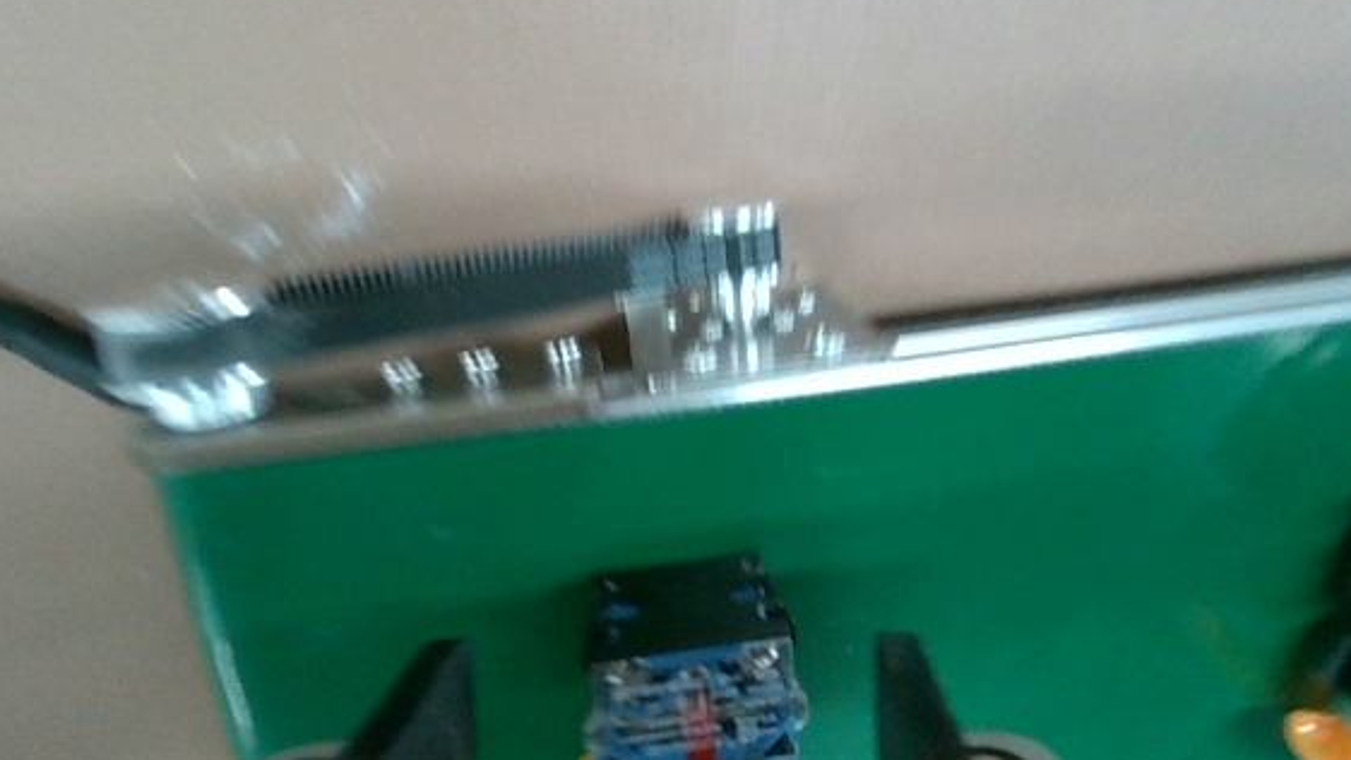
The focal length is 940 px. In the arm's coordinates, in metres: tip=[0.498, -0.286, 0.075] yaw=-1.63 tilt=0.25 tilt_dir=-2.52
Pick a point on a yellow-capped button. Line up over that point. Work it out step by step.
Yellow-capped button: at (691, 701)
Spot straight below the gripper: (675, 675)
Gap right in the picture ≈ 0.002 m
Gap up in the picture ≈ 0.000 m
Picture right, in the arm's axes = (cos(yaw), sin(yaw)) = (cos(-1.63), sin(-1.63)) = (-0.059, -0.998)
Picture up, in the arm's axes = (-sin(yaw), cos(yaw)) = (0.998, -0.059)
Move = gap right × picture right + gap up × picture up = 0.002 × (-0.059, -0.998) + 0.000 × (0.998, -0.059) = (0.000, -0.002) m
Goal = tip + move = (0.498, -0.286) + (0.000, -0.002) = (0.498, -0.288) m
Length of the move = √(0.000² + (-0.002)²) = 0.002 m
Already lined up (within 0.02 m)? 0.002 < 0.02, so yes
